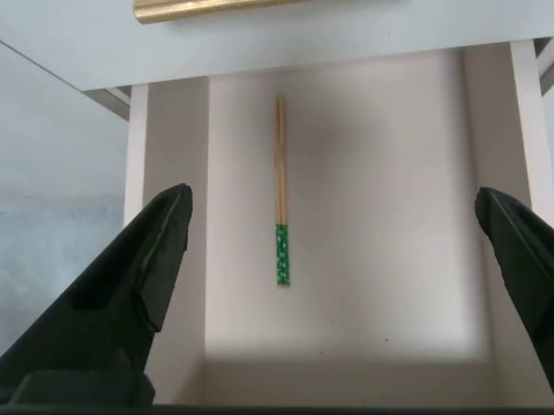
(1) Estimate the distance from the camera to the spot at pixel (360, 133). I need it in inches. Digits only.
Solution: 17.5
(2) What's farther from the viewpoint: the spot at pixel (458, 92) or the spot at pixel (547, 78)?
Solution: spot at pixel (458, 92)
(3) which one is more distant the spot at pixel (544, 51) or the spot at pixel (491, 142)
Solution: spot at pixel (491, 142)
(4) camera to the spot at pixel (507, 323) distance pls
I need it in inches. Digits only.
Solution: 13.7
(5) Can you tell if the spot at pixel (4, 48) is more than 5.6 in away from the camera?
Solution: Yes
